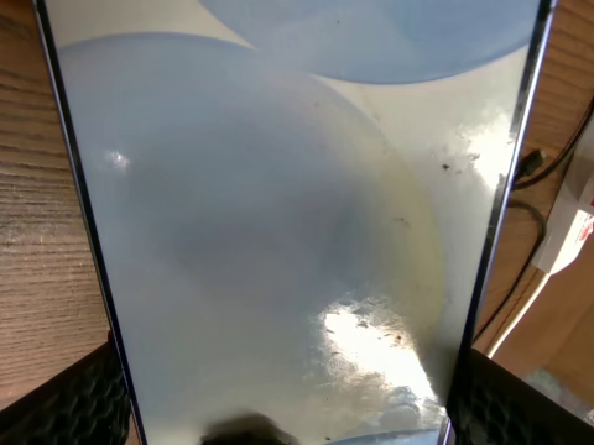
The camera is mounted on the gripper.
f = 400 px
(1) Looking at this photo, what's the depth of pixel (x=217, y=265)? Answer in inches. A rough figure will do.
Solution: 3 in or so.
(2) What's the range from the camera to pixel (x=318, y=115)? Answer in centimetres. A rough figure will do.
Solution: That's 7 cm.
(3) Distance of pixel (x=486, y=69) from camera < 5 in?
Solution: Yes
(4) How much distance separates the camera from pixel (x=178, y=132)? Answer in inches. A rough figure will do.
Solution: I'd estimate 3 in.
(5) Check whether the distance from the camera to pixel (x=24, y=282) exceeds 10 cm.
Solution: Yes
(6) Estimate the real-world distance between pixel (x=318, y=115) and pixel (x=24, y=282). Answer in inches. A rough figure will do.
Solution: roughly 6 in
